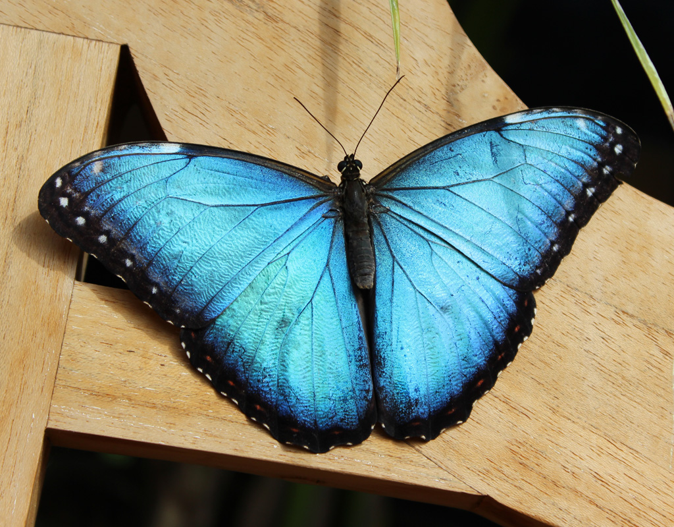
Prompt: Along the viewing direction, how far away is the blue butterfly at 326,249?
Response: 15.6 centimeters.

